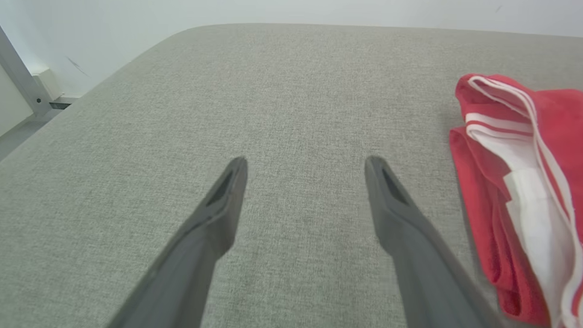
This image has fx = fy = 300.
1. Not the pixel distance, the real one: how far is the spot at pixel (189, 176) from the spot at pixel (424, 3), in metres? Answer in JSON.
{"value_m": 0.600}
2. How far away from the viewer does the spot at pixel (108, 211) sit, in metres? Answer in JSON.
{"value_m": 0.204}
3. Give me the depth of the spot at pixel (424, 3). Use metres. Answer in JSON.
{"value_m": 0.573}
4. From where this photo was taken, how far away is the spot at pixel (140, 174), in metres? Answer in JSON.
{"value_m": 0.223}
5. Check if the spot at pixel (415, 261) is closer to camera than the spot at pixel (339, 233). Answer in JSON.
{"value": true}
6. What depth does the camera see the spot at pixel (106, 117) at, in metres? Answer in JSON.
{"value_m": 0.288}
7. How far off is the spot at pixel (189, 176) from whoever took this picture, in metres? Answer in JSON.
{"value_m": 0.216}
